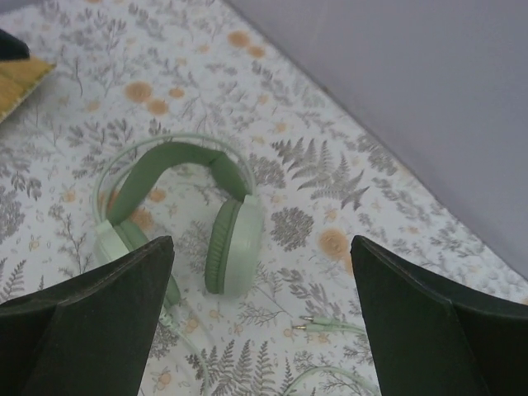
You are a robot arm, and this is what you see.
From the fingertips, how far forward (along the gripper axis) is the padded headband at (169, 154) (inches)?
9.3 inches
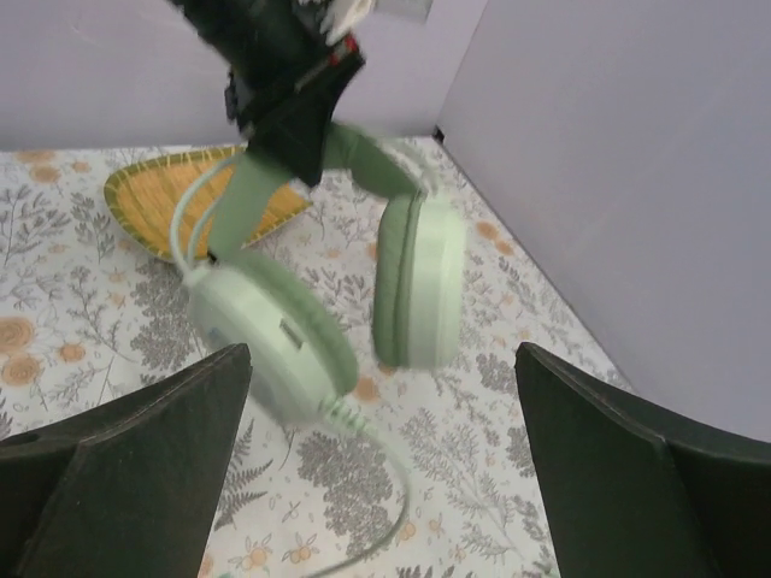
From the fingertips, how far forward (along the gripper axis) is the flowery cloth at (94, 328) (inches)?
7.1 inches
